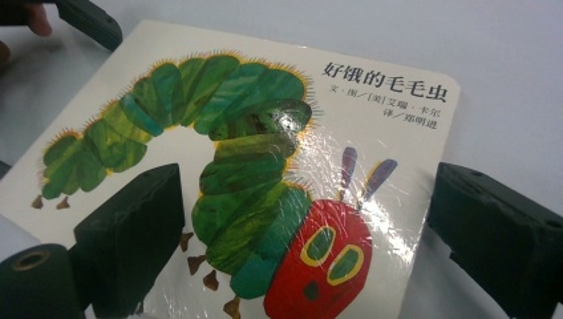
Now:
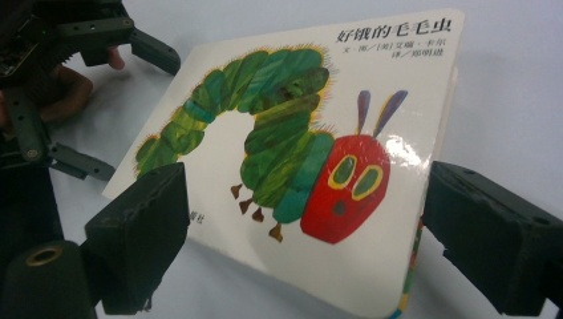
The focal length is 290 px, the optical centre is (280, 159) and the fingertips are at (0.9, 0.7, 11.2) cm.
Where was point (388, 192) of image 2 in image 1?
[365, 288]
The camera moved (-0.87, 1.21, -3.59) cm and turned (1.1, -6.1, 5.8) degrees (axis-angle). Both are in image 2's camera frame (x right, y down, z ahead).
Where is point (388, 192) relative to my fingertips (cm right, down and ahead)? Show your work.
Match in image 1: (365, 288)
Lens distortion: small
Corrected for the turn = (365, 288) rotated by (-1.1, 6.1, -5.8) degrees = (414, 289)
Shift in y = 289 - 192 = 97 px
Pixels from centre = 289 - 159 = 130 px
Depth = (focal length * move down - pixels from centre * move ahead) / shift = (290 * 1.21 - 130 * (-3.59)) / 97 = (350.9 - (-466.7)) / 97 = 817.6 / 97 = 8.4 cm
Right of the camera = (x - centre x) * depth / focal length = (388 - 280) * 8.4 / 290 = 3.1 cm
Down from the camera = (y - centre y) * depth / focal length = (192 - 159) * 8.4 / 290 = 1.0 cm
Offset = (right, down, depth) - fingertips = (3.1, 1.0, 8.4) - (0.9, 0.7, 11.2) = (2.2, 0.3, -2.8) cm
Would the fingertips close on that exact spot? maybe
